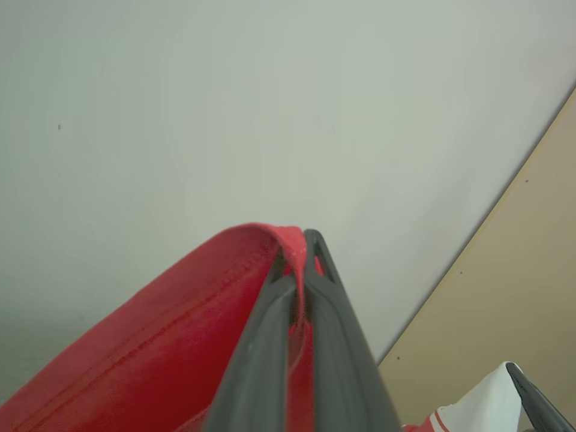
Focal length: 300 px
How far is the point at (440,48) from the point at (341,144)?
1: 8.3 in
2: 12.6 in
2

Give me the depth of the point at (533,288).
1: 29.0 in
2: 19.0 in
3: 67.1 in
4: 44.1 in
1

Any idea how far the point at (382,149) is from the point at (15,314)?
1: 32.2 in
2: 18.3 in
1

